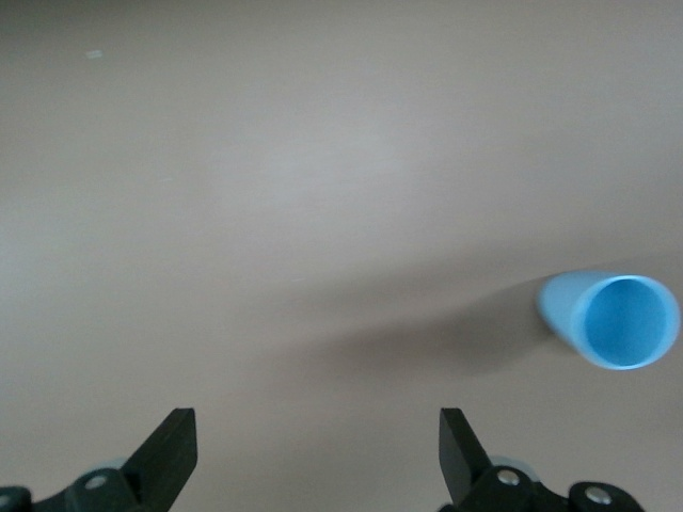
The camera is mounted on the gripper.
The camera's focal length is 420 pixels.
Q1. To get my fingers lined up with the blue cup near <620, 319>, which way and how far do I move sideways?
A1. right by 26.9 centimetres

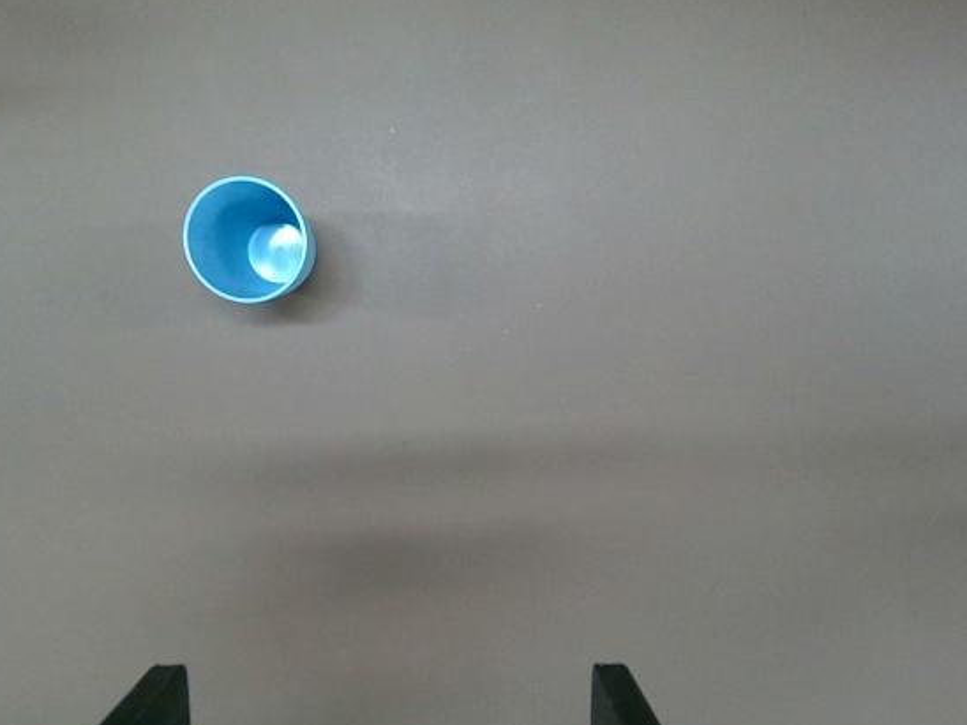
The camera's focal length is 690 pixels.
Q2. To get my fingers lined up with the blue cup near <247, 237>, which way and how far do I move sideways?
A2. left by 13.4 centimetres

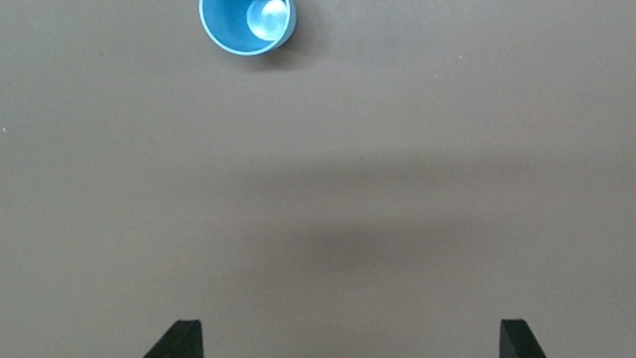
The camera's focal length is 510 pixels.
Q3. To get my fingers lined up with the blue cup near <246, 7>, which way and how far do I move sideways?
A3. left by 13.5 centimetres

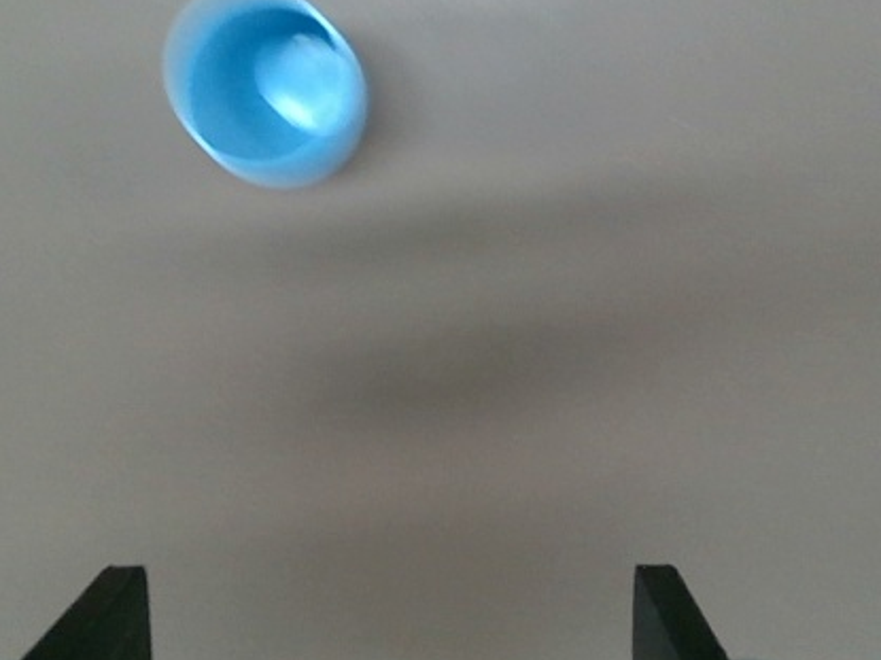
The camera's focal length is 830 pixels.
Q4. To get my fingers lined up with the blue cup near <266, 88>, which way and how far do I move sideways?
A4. left by 8.2 centimetres

